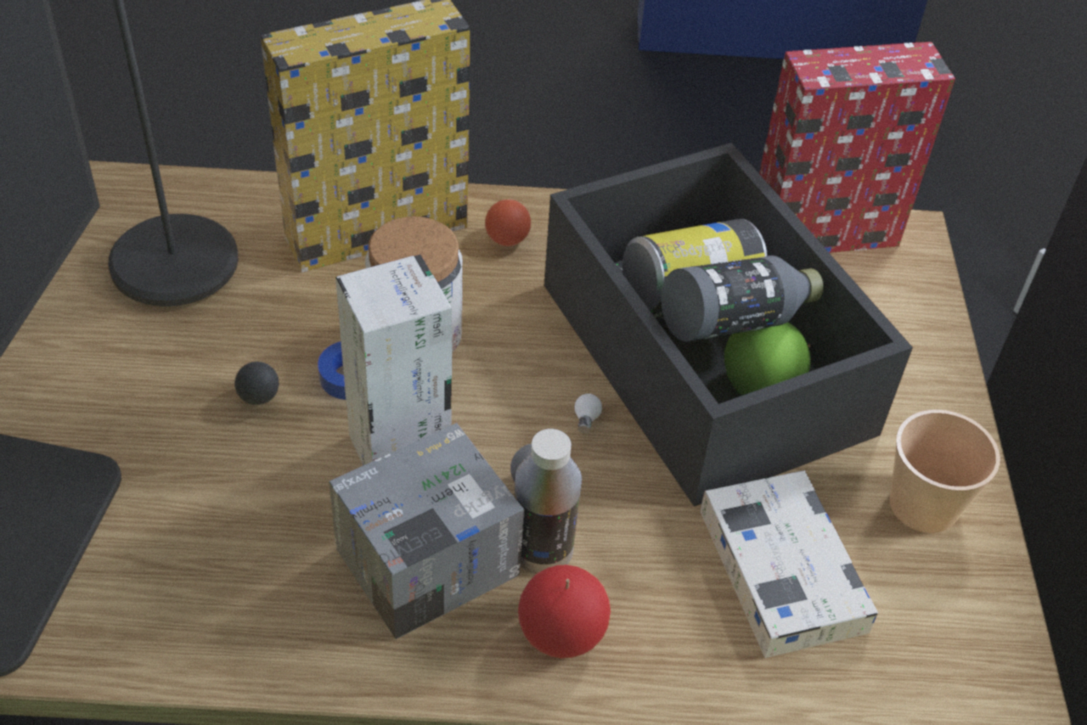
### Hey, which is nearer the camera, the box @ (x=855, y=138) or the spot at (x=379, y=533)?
Comparing the box @ (x=855, y=138) with the spot at (x=379, y=533), the nearer to the camera is the spot at (x=379, y=533).

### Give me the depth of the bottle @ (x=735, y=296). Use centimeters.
From the lens, the bottle @ (x=735, y=296) is about 115.7 centimeters away.

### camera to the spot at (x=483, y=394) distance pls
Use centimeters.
Measured from the camera, the spot at (x=483, y=394) is 126.3 centimeters away.

